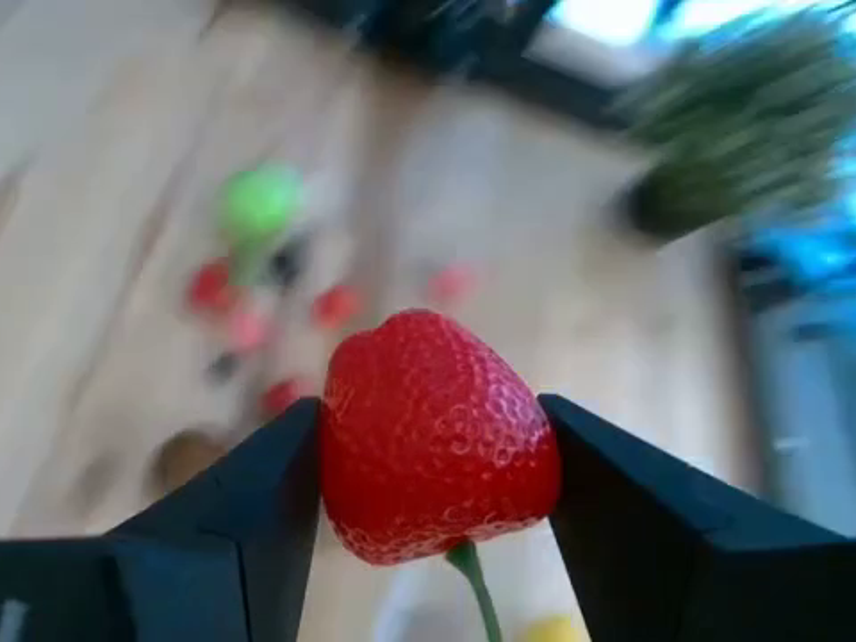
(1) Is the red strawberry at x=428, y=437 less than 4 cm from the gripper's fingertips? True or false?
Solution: True.
